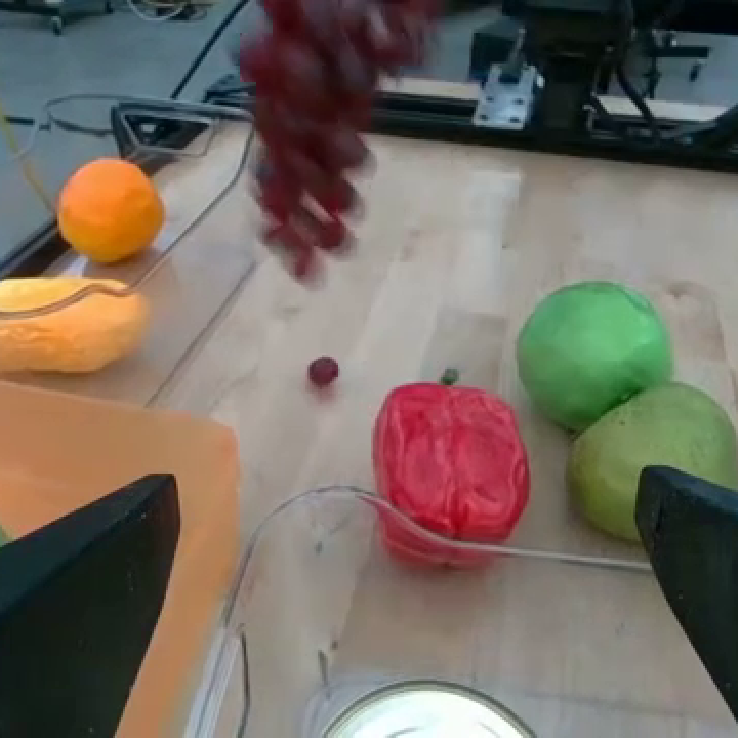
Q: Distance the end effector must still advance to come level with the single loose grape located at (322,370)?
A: 11.3 inches from the fingertips.
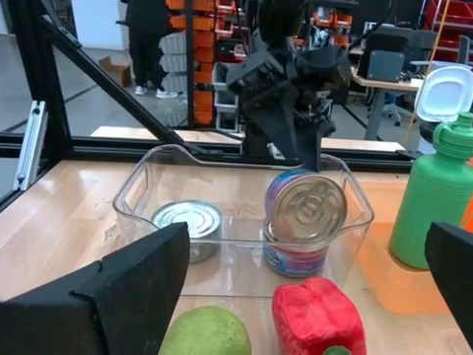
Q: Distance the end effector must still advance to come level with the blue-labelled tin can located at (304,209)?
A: 8.2 inches from the fingertips.
